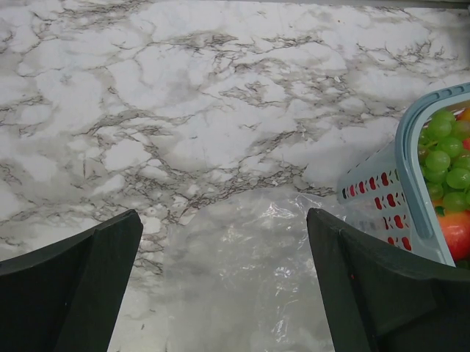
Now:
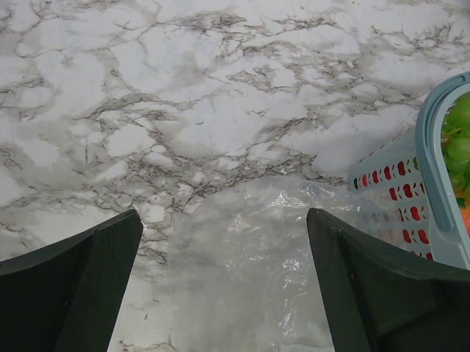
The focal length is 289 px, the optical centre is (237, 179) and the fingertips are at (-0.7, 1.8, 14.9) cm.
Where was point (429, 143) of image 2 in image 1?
[407, 155]
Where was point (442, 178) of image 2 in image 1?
[420, 188]
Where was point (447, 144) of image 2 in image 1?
[425, 156]
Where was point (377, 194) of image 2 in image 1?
[364, 204]
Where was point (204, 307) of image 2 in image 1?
[200, 316]
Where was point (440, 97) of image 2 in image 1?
[417, 113]
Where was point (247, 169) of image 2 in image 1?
[240, 180]
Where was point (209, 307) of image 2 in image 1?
[204, 316]
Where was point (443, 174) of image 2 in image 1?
[420, 185]
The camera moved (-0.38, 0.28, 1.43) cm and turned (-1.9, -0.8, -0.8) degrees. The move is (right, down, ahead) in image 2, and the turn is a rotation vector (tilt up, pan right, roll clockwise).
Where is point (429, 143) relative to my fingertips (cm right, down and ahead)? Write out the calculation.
Match in image 1: (407, 155)
Lens distortion: small
Corrected for the turn = (407, 155) rotated by (1.9, 0.8, 0.8) degrees = (413, 148)
Disparity in x = 413 - 429 = -16 px
Pixels from centre = 413 - 237 = 176 px
Depth = (focal length * move right - pixels from centre * move ahead) / disparity = (289 * (-0.38) - 176 * 1.43) / (-16) = (-109.82 - 251.68) / (-16) = -361.5 / (-16) = 22.6 cm
Right of the camera: about 15.2 cm
Down from the camera: about -2.9 cm
From the fingertips = (right, down, depth) - fingertips = (15.2, -2.9, 22.6) - (-0.7, 1.8, 14.9) = (15.9, -4.7, 7.7) cm
Would the fingertips close on that exact spot? no
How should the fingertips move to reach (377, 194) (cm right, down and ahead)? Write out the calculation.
Match in image 1: (364, 204)
Lens distortion: small
Corrected for the turn = (364, 204) rotated by (1.9, 0.8, 0.8) degrees = (368, 196)
Disparity in x = 368 - 377 = -9 px, too small to triangulate
Depth: about 31.7 cm
Right of the camera: about 15.5 cm
Down from the camera: about 1.6 cm
From the fingertips = (right, down, depth) - fingertips = (15.5, 1.6, 31.7) - (-0.7, 1.8, 14.9) = (16.2, -0.2, 16.8) cm
Would the fingertips close on that exact spot? no
